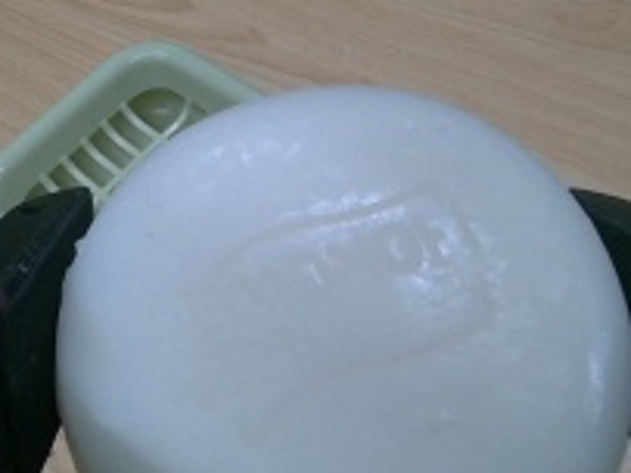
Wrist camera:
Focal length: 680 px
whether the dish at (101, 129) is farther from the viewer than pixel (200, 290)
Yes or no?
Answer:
yes
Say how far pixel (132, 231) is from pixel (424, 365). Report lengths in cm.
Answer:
about 3.6 centimetres
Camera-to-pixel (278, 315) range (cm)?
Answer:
about 7.3 centimetres
